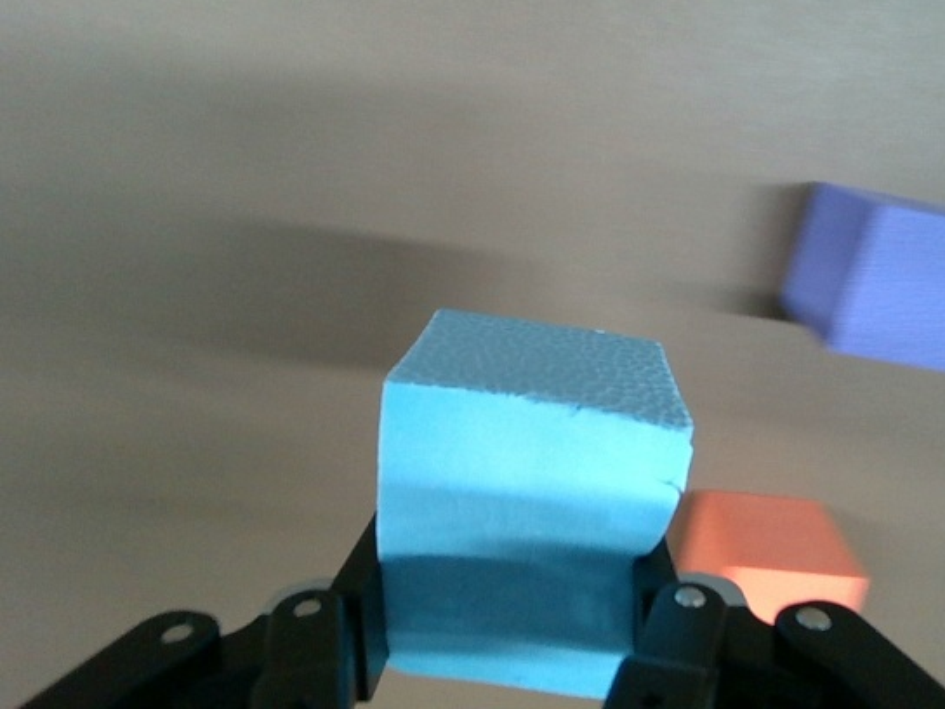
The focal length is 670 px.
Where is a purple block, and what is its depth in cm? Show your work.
Position in the image: (905, 278)
Endpoints: (882, 360), (921, 207)
Size in the image = √((921 − 882)² + (360 − 207)²) = 158 px
True size ≈ 6.0 cm
Depth = focal length × true size ÷ size in the image = 670 × 6.0 ÷ 158 = 25.4 cm
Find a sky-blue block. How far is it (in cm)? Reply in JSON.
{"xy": [532, 475], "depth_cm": 12.1}
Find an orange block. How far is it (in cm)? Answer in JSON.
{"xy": [773, 555], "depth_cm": 31.0}
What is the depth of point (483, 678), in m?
0.133
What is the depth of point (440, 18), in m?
0.276
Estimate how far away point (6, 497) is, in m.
0.342
